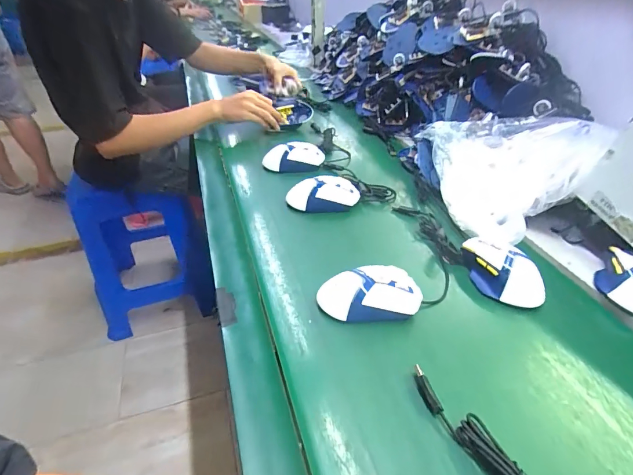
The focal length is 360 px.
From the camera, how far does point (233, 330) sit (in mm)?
415

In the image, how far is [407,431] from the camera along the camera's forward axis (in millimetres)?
349

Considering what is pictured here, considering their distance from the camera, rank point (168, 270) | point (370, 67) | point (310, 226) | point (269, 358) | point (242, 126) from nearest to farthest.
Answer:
point (269, 358) → point (310, 226) → point (242, 126) → point (370, 67) → point (168, 270)

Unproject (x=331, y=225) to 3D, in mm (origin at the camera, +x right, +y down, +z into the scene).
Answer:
(26, -21, 647)

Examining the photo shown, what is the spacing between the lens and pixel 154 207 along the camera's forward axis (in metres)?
1.218

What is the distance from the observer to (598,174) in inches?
20.55

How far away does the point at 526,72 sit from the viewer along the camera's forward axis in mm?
795

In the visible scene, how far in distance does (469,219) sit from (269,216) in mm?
340

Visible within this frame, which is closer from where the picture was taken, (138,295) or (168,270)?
(138,295)

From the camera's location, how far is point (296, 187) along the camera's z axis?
0.651 m

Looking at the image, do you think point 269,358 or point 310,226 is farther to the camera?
point 310,226

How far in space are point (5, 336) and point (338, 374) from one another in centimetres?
180.6

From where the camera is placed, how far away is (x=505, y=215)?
1.903 feet

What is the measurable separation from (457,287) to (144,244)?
1688 mm

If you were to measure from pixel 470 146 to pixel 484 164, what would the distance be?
4.8 cm

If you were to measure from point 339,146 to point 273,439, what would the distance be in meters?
0.700

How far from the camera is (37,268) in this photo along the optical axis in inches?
77.40

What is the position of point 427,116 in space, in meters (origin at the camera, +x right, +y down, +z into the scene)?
(0.264, -0.288, 0.868)

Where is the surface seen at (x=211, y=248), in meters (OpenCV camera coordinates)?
(-0.160, 0.016, 0.556)

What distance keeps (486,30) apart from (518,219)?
1.705 feet

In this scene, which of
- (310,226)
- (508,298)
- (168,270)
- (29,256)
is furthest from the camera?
(29,256)

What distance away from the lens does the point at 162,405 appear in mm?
1192
